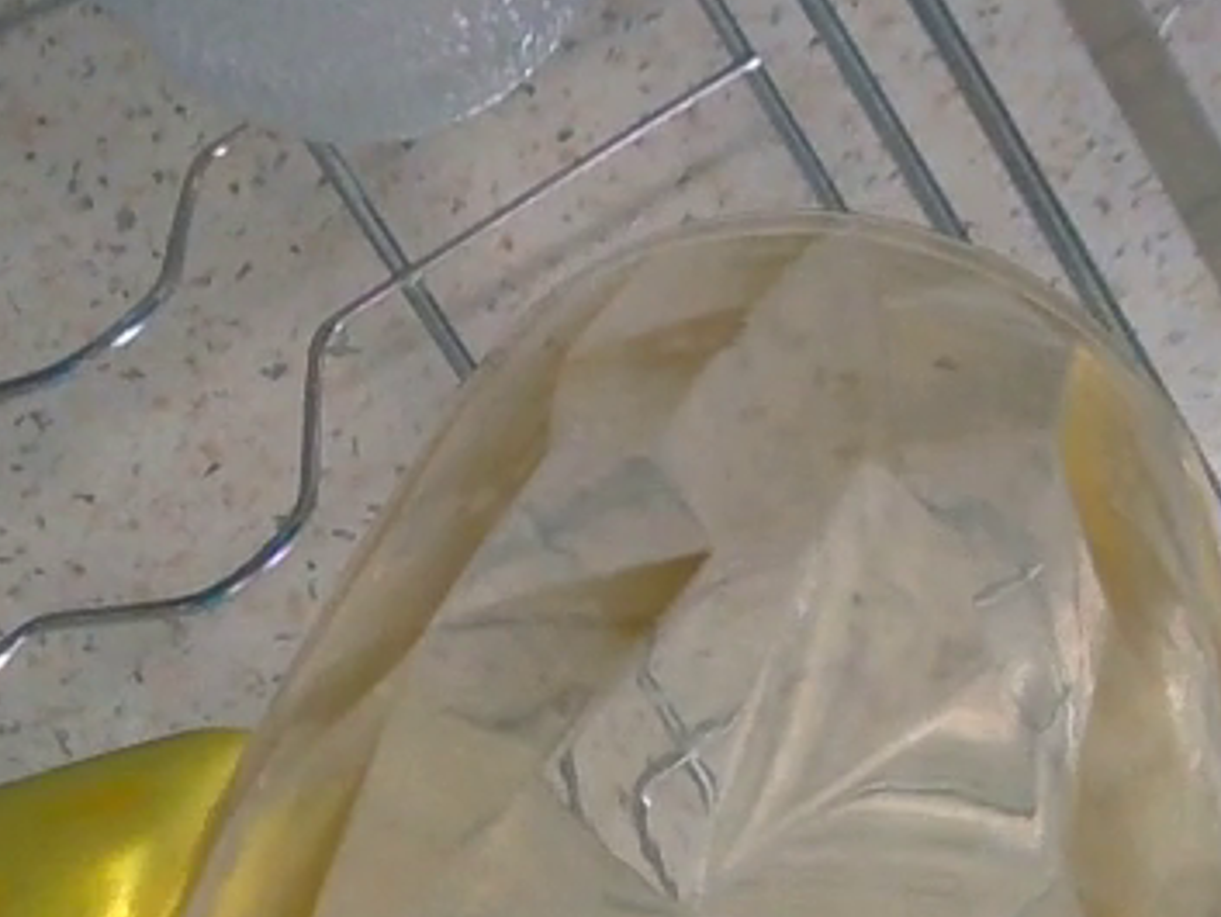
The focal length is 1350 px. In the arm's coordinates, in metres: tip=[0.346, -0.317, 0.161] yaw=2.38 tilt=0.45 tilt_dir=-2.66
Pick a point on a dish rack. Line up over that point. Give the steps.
Dish rack: at (1139, 95)
Going straight down, the gripper lands at: (723, 811)
Error right in the image ≈ 0.096 m
Error up in the image ≈ 0.066 m
Image right, in the arm's axes = (cos(yaw), sin(yaw)) = (cos(2.38), sin(2.38)) = (-0.724, 0.690)
Image up, in the arm's axes = (-sin(yaw), cos(yaw)) = (-0.690, -0.724)
Move = error right × image right + error up × image up = 0.096 × (-0.724, 0.690) + 0.066 × (-0.690, -0.724) = (-0.115, 0.018) m
Target = tip + move = (0.346, -0.317) + (-0.115, 0.018) = (0.231, -0.299) m
Distance to move = √((-0.115)² + 0.018²) = 0.116 m
Lined up before moving (within 0.02 m)? 0.116 ≥ 0.02, so no
